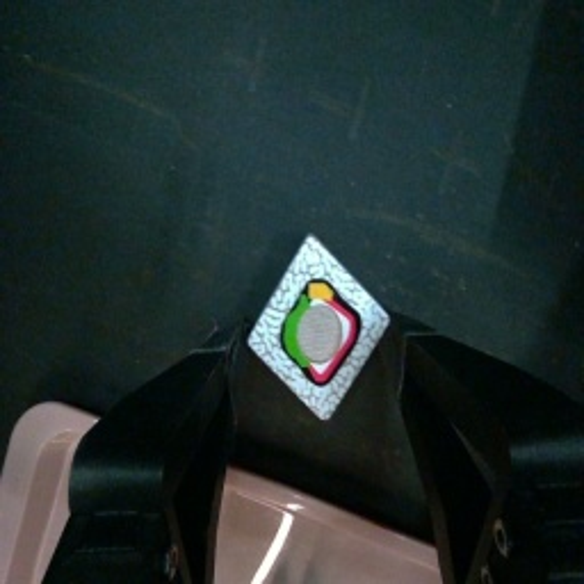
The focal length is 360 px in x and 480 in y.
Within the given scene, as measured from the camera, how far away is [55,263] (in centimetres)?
15.1

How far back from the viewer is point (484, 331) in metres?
0.148

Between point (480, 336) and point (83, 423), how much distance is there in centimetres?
16.7

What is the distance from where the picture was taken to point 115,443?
73mm

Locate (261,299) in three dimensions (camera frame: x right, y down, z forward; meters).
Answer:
(-0.014, 0.003, 0.150)

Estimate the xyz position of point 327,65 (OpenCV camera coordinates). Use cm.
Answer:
(1.3, -6.7, 14.2)

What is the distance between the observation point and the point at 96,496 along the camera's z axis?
0.228ft

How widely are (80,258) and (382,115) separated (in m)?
0.133

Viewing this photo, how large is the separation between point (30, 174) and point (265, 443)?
0.429ft

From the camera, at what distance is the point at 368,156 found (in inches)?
5.67

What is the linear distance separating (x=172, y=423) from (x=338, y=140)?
0.104 metres

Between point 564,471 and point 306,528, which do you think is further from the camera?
point 306,528

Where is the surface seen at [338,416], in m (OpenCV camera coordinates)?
(0.019, 0.040, 0.153)

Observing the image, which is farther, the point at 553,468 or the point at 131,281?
the point at 131,281

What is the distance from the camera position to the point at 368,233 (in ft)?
0.480

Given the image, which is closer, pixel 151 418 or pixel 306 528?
pixel 151 418

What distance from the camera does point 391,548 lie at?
0.151 meters

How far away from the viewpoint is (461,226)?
145 mm

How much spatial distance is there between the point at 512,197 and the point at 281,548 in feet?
0.486

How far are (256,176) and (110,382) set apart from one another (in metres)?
0.092

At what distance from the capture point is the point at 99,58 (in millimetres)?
145
